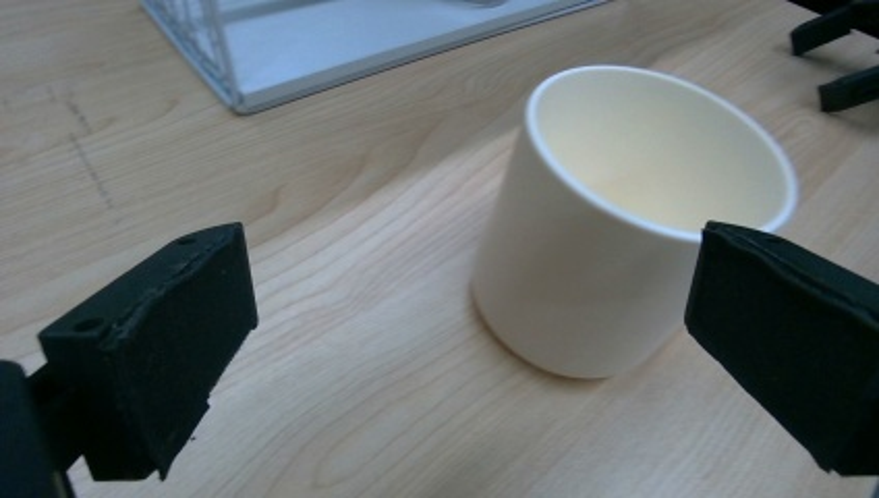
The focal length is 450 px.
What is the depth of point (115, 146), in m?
0.231
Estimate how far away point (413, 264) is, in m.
0.208
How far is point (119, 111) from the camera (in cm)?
24.9
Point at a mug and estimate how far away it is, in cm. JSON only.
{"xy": [641, 160], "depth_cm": 18.4}
